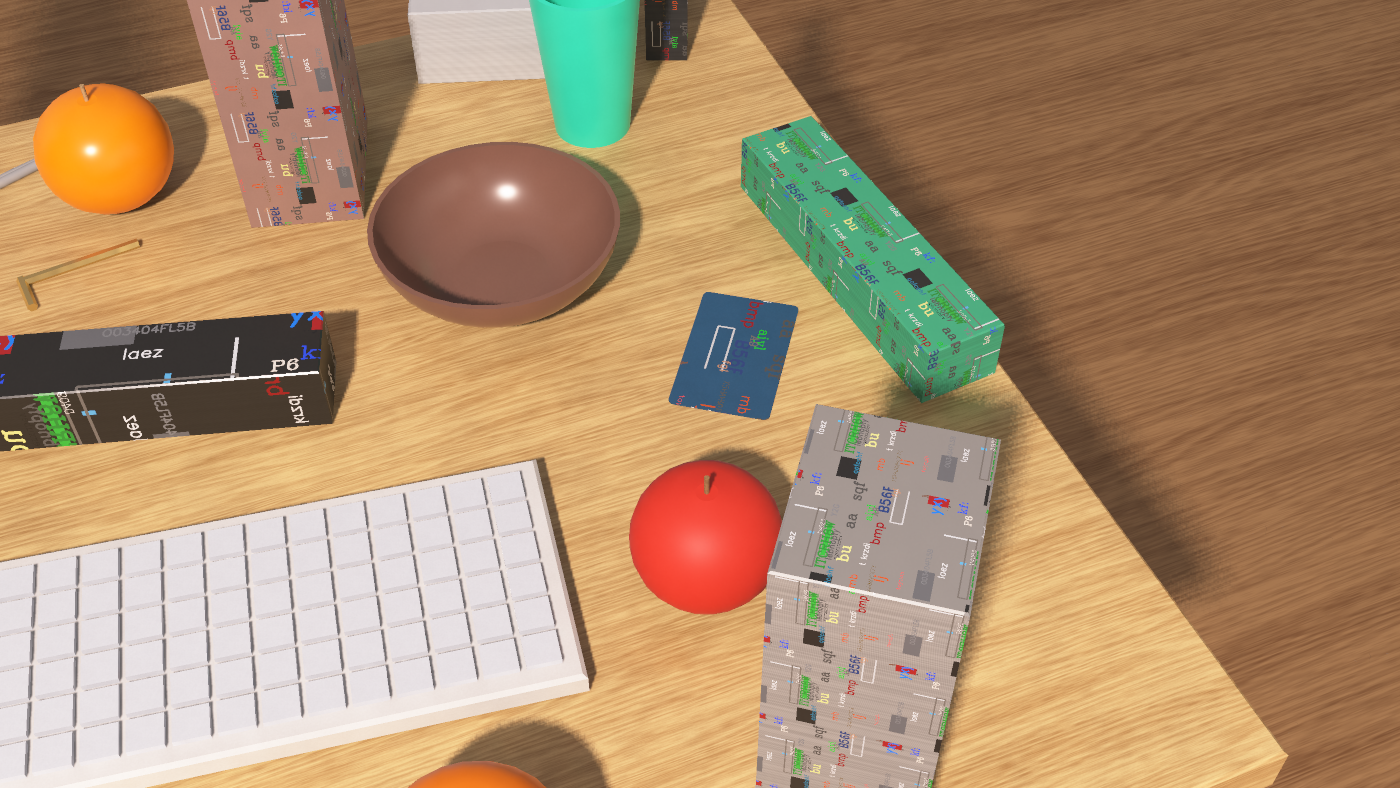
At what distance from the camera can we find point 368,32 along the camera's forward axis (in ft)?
7.147

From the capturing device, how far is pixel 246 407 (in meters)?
0.782

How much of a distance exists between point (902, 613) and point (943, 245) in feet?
4.674

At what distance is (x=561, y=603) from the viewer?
2.319 ft

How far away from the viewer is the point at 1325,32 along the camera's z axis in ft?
7.148

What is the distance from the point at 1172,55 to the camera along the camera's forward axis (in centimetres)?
214.2

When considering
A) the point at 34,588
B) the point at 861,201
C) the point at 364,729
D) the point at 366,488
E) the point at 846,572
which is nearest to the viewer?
the point at 846,572

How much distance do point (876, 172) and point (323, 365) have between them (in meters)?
1.286

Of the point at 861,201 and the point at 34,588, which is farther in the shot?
the point at 861,201

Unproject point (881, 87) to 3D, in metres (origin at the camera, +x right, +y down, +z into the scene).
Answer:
(0.245, -0.414, 2.093)

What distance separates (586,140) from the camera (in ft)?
3.103

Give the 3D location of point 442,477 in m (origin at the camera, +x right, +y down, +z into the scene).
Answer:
(-0.126, 0.041, 0.758)

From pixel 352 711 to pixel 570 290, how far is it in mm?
251

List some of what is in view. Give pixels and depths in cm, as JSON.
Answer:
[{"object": "card", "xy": [734, 356], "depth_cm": 83.0}, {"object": "box", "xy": [871, 259], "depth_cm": 82.8}]

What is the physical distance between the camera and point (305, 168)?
0.873m

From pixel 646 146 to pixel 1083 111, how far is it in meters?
1.251

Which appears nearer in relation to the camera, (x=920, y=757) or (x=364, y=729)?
(x=920, y=757)

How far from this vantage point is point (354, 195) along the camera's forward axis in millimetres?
892
